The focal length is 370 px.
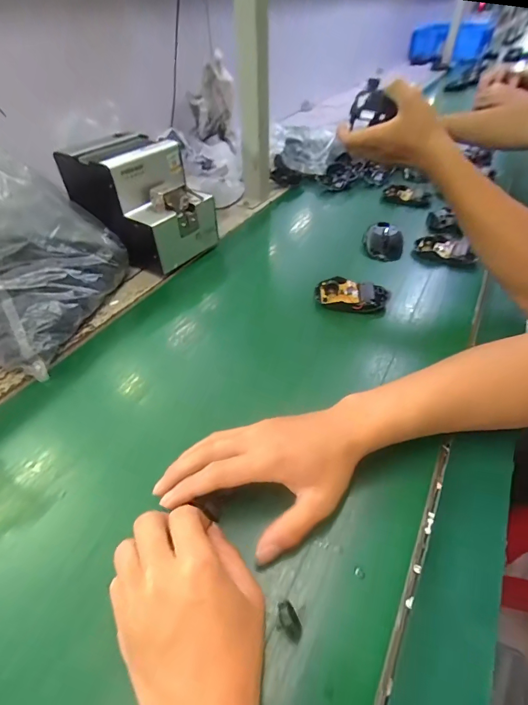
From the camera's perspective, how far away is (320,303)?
48.3 cm

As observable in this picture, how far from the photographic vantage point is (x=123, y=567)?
233 millimetres

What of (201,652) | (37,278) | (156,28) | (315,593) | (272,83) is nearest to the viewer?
(201,652)

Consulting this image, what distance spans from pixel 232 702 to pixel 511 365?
306mm

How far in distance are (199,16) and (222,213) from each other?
1.784ft

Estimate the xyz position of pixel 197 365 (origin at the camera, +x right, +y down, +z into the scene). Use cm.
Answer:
(-10.0, 2.0, 55.2)

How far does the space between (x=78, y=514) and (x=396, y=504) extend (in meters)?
0.441

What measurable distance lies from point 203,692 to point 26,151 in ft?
2.425

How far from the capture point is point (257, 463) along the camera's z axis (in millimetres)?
271

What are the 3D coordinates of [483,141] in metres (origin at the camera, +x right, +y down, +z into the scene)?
(0.504, -0.485, 0.851)

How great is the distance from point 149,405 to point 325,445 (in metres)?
0.358

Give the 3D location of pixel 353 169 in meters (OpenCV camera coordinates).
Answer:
(0.193, -0.394, 0.798)

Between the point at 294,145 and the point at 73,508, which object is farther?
the point at 294,145

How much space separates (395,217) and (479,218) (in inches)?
15.22

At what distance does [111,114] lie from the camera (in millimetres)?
652

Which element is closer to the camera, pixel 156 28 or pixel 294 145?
pixel 156 28

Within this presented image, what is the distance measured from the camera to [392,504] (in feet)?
1.090

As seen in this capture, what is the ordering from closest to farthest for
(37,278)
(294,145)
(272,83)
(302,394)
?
(37,278) → (302,394) → (294,145) → (272,83)

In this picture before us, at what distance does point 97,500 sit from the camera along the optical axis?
544 millimetres

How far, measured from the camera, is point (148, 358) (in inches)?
21.59

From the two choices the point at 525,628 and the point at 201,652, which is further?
the point at 525,628

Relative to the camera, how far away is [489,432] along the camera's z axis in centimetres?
33.3

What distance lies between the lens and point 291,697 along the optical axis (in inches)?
8.88
